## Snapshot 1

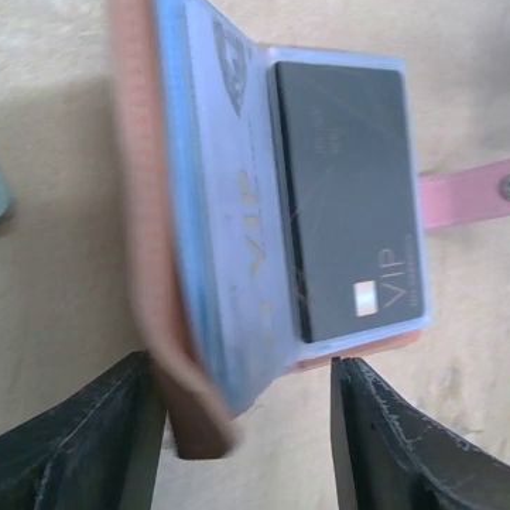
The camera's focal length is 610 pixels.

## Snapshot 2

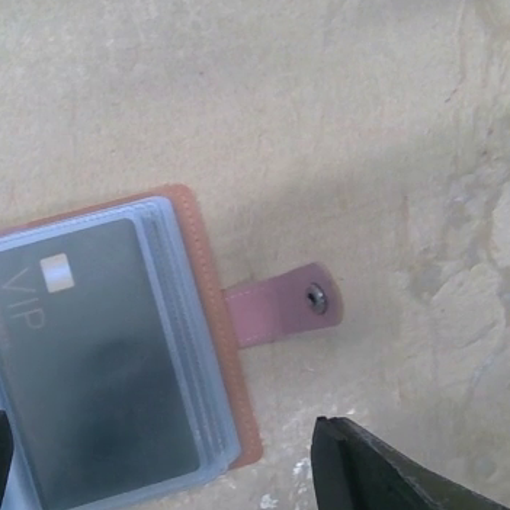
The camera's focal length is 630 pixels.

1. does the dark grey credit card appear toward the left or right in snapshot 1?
right
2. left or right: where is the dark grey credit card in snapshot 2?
left
